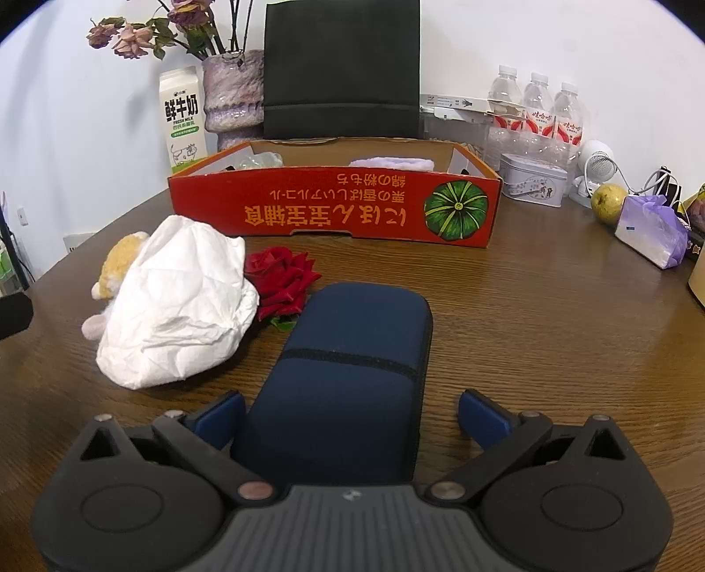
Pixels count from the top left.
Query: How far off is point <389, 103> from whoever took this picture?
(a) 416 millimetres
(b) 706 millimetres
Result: a
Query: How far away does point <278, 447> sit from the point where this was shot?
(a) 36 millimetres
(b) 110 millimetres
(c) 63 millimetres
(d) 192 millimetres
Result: b
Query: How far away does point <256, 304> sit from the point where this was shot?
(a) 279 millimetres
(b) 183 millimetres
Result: b
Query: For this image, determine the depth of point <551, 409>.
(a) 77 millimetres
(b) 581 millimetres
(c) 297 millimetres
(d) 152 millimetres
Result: d
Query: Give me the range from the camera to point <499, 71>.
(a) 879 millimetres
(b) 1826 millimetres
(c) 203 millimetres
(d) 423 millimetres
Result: d
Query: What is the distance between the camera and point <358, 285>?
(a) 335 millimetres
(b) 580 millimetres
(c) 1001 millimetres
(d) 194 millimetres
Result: d
